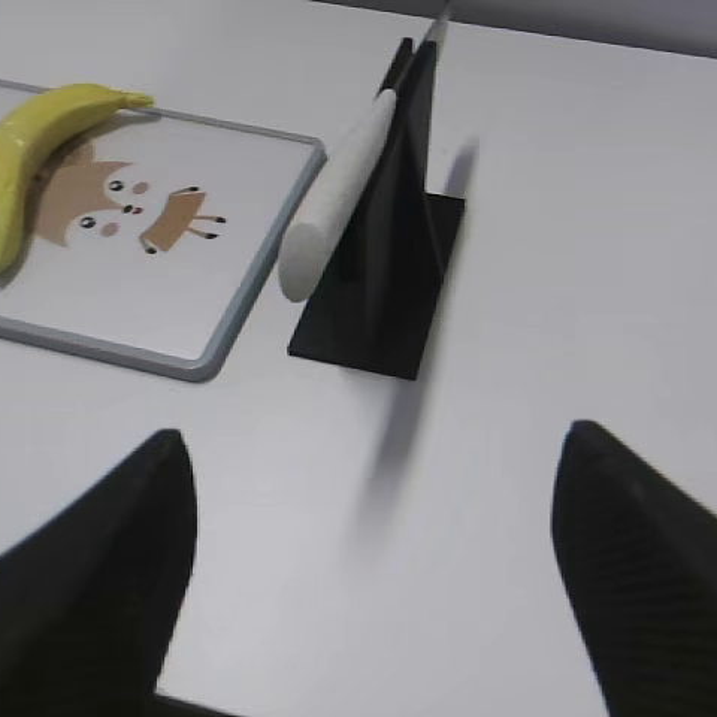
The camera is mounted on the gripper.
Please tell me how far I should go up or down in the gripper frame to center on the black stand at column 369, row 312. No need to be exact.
Down: 8 centimetres.

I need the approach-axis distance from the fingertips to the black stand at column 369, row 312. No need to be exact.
26 centimetres.

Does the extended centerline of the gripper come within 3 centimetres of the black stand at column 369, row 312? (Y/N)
N.

